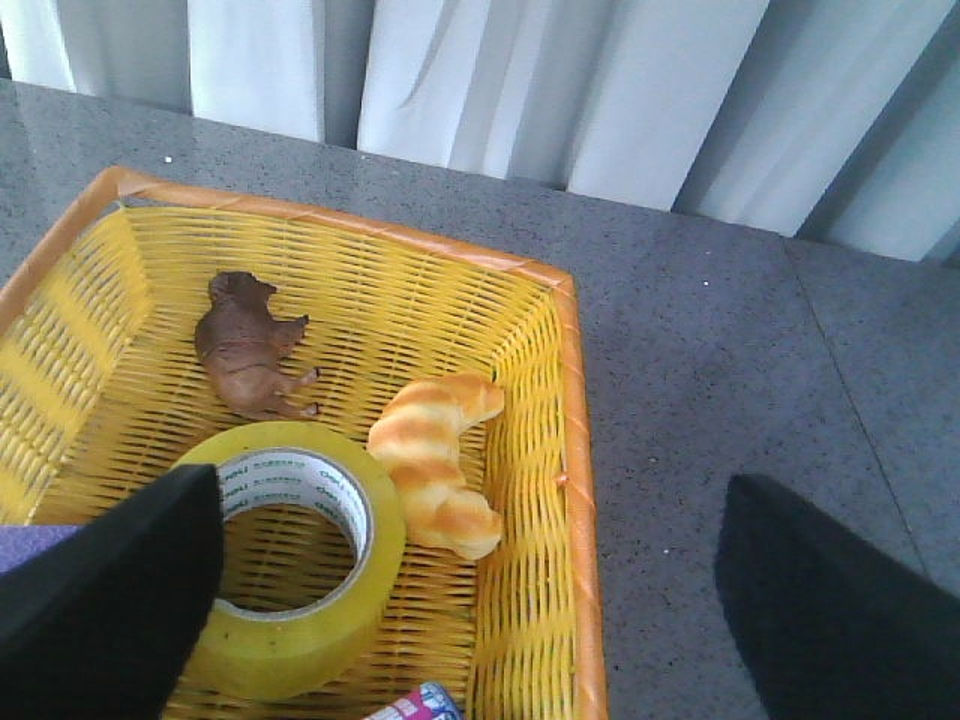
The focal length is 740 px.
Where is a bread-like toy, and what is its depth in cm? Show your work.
Position in the image: (414, 438)
Opposite edges: (434, 546), (436, 378)
Span in the image = √((436 − 434)² + (546 − 378)²) = 168 px
Actual span ≈ 9.3 cm
Depth = focal length × actual span ÷ span in the image = 740 × 9.3 ÷ 168 = 41.0 cm
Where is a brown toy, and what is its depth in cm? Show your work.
Position in the image: (242, 344)
Opposite edges: (195, 345), (294, 345)
Span in the image = 294 − 195 = 99 px
Actual span ≈ 5.3 cm
Depth = focal length × actual span ÷ span in the image = 740 × 5.3 ÷ 99 = 39.6 cm
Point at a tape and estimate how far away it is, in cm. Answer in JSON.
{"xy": [258, 656], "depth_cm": 28.7}
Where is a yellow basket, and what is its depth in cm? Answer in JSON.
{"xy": [108, 398], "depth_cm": 39.4}
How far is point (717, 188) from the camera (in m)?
0.655
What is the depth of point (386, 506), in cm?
34.1
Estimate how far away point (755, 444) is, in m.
0.497
